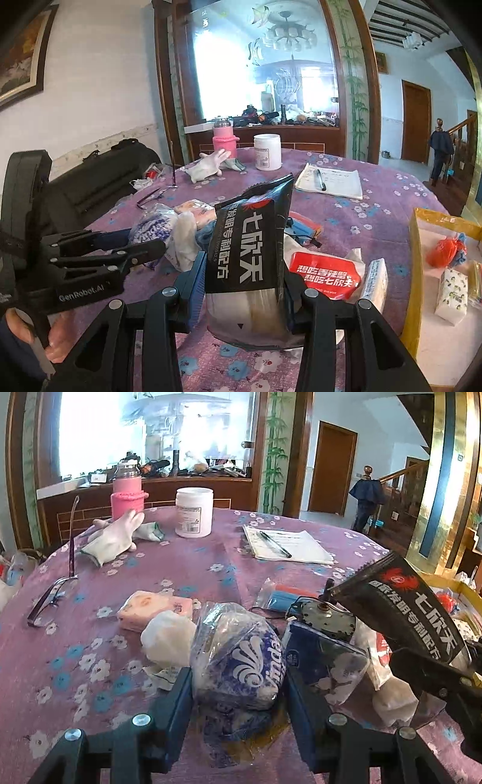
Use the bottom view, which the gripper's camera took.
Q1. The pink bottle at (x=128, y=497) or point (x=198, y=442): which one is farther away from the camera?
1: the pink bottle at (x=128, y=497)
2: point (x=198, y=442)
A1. 2

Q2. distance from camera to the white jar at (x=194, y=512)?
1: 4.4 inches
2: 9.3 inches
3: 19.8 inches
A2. 3

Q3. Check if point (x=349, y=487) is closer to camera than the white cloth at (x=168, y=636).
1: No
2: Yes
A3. 1

